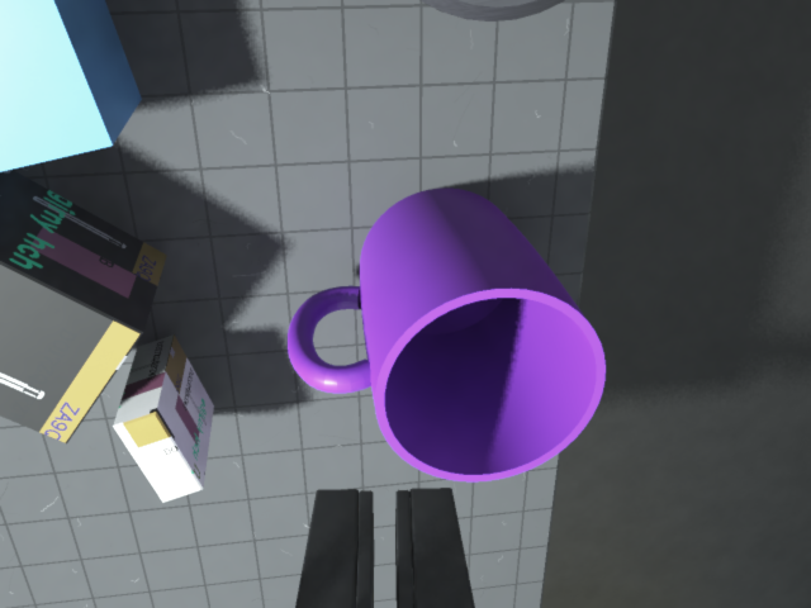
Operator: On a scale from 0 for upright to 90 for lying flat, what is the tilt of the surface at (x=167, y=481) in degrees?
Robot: 90
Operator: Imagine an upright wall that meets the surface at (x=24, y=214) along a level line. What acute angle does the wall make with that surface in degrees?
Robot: 0
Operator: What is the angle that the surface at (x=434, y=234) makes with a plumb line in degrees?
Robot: 2
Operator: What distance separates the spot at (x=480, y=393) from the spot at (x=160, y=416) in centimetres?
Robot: 12.9
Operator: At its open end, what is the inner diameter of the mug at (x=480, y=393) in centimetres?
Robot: 7.4
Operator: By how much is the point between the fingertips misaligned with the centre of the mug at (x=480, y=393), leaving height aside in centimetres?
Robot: 8.1
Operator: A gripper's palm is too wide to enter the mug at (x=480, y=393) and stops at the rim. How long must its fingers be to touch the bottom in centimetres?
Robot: 9.3
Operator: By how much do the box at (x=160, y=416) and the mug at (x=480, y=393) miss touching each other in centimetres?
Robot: 5.7
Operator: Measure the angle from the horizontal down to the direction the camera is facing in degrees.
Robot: 60
